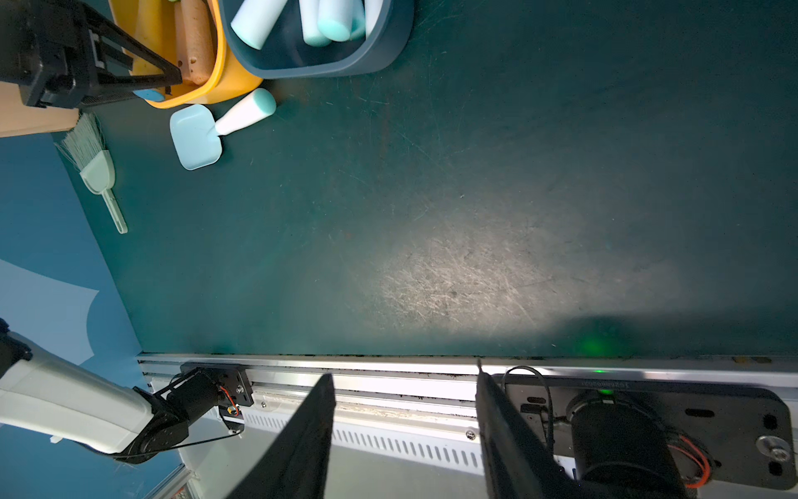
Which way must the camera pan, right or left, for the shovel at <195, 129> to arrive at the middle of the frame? left
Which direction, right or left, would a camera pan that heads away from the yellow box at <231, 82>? right
